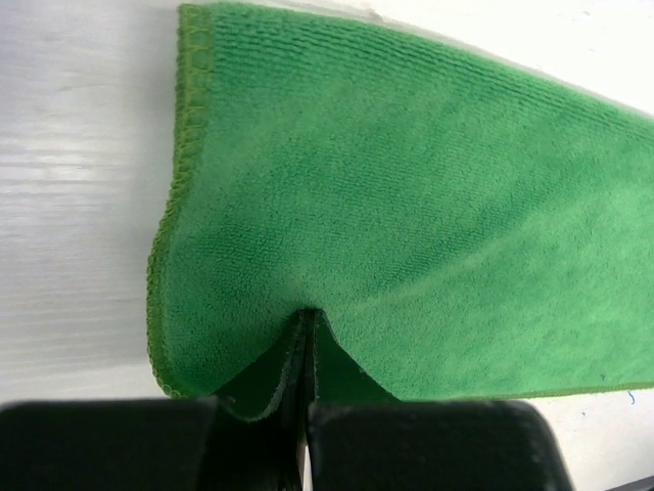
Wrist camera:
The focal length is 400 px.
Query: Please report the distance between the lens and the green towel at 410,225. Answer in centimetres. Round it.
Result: Depth: 14 cm.
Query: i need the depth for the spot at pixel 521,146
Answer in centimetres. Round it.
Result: The depth is 14 cm.
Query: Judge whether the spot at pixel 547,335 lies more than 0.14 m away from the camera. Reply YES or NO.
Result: YES.
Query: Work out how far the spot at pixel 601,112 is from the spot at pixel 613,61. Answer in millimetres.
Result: Roughly 17 mm in a straight line.
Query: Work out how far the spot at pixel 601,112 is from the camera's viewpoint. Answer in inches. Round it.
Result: It's about 6 in away.
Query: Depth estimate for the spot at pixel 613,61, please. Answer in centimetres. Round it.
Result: Roughly 14 cm.
